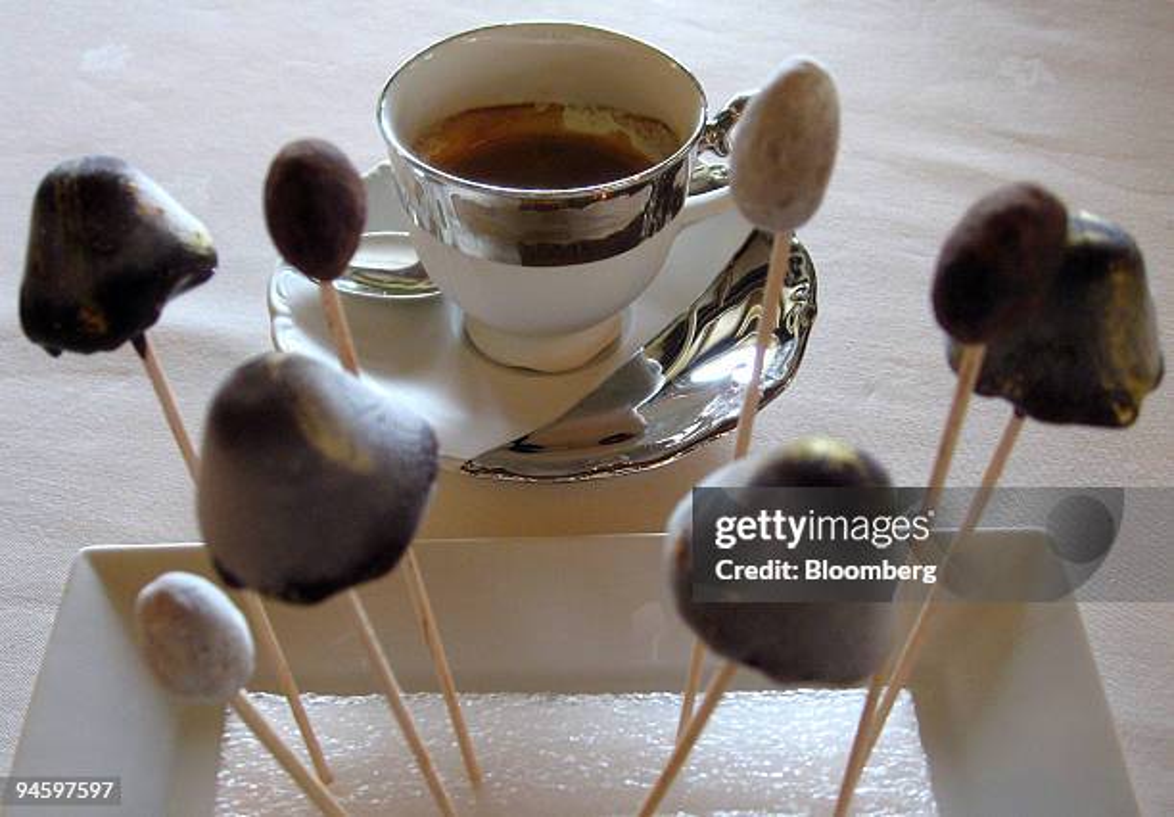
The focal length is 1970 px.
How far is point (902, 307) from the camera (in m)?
0.491
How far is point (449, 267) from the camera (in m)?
0.454
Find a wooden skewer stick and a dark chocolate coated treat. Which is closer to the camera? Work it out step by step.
Wooden skewer stick: at (411, 559), depth: about 34.1 cm
Dark chocolate coated treat: at (787, 622), depth: about 29.0 cm
Compare the depths: 29.0 < 34.1
Closer: dark chocolate coated treat
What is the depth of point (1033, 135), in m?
0.553
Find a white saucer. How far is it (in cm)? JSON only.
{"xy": [449, 357], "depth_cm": 47.8}
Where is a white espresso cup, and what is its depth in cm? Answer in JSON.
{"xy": [551, 234], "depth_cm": 44.0}
